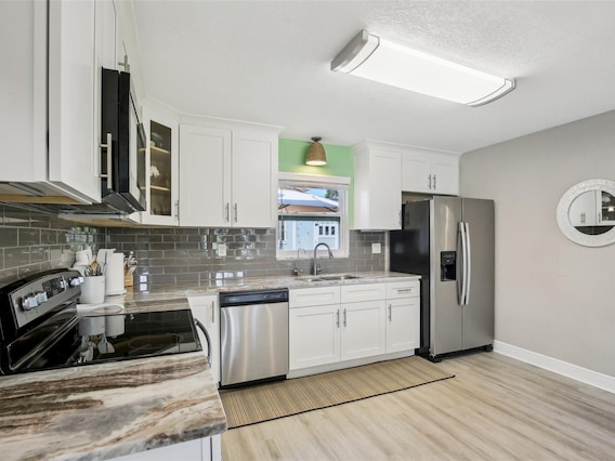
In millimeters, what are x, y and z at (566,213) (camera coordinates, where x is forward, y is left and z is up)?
(3028, -2441, 158)

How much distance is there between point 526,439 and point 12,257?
2906 millimetres

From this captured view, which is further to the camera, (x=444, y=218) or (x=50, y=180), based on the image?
(x=444, y=218)

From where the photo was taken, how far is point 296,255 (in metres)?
3.60

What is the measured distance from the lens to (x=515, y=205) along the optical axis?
11.5 ft

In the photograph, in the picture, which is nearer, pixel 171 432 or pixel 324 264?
pixel 171 432

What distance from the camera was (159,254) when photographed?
9.89 feet

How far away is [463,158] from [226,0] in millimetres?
3527

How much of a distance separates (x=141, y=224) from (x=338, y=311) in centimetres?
188

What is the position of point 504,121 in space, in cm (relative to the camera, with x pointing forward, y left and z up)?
(296, -181, 100)

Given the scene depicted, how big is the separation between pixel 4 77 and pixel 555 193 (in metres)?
3.90

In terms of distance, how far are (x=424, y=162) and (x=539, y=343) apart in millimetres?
2275

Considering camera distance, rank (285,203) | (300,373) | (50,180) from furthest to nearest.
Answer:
1. (285,203)
2. (300,373)
3. (50,180)

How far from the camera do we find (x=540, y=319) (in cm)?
324

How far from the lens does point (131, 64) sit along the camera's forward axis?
1729 mm

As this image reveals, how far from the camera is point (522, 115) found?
9.20 ft

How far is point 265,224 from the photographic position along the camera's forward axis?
10.2 feet

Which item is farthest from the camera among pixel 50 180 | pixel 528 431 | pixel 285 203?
pixel 285 203

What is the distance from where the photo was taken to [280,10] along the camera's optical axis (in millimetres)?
1528

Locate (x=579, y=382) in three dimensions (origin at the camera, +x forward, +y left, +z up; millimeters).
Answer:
(2883, -2442, -1365)

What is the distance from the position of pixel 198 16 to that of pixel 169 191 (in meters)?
1.48

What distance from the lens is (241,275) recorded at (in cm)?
332

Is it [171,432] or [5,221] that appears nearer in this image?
[171,432]
